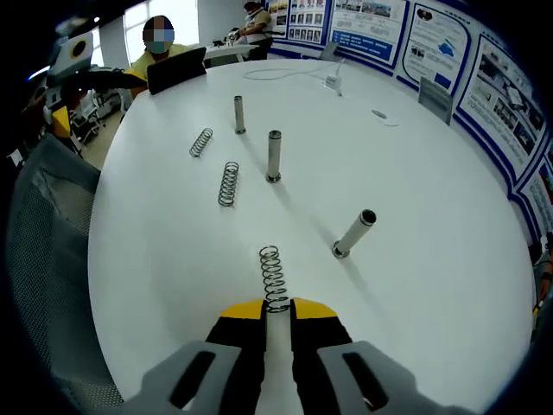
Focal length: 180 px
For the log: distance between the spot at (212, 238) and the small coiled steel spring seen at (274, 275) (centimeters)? 6.4 cm
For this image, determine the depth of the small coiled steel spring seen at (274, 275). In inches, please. It's 5.6 in away.
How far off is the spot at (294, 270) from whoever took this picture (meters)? Close to 0.144 m.
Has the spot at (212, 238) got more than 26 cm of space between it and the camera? Nope.
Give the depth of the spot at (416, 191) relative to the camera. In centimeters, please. That's 20.6 cm.
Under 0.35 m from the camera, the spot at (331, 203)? Yep.
